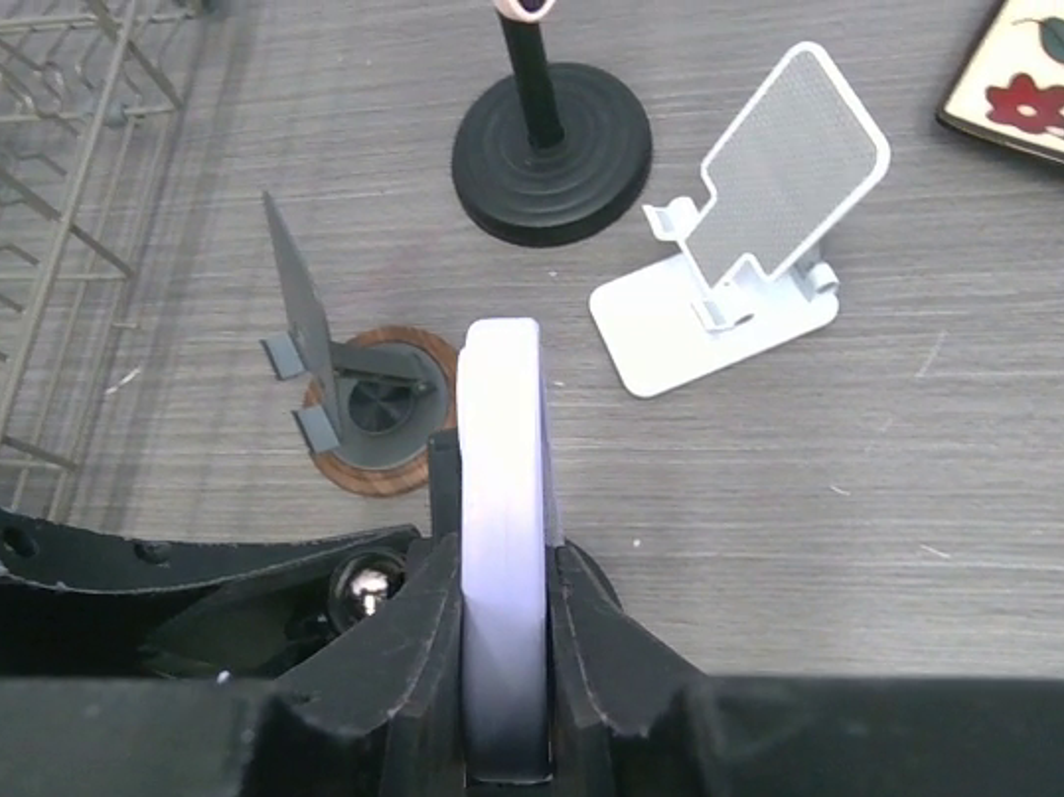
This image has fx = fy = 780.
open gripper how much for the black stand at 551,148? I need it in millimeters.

about 109 mm

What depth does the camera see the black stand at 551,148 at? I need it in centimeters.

about 41.0 cm

